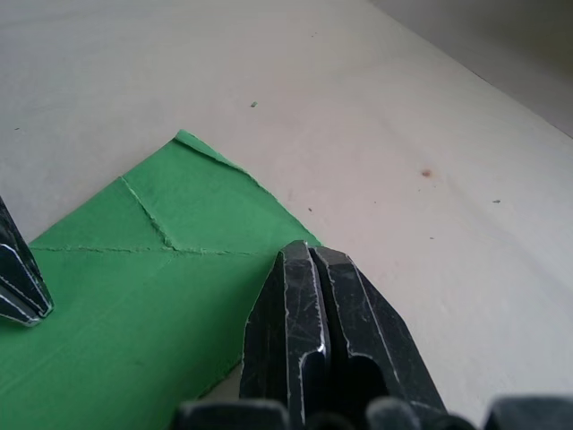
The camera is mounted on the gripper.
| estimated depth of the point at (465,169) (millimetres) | 123 |
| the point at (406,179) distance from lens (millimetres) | 122 |
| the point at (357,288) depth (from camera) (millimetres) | 73 |
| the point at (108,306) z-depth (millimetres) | 96 |
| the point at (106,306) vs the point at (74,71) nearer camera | point at (106,306) |
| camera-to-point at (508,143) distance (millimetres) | 129 |
